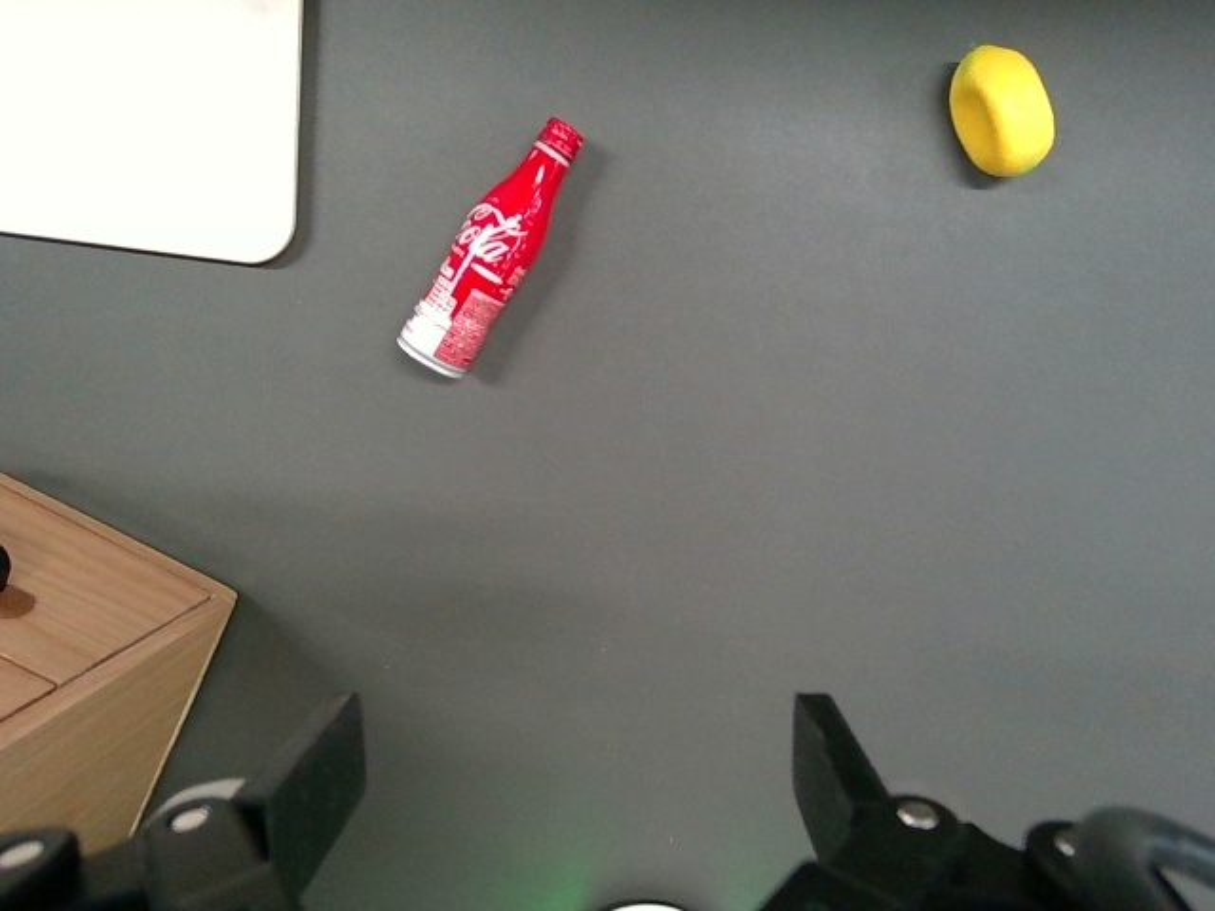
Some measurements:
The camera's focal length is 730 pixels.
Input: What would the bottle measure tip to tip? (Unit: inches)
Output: Roughly 7.3 in.
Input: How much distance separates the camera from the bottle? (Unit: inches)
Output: Roughly 19.1 in.
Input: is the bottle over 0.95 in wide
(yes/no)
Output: Yes.
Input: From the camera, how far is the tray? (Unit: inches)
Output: Roughly 20.6 in.
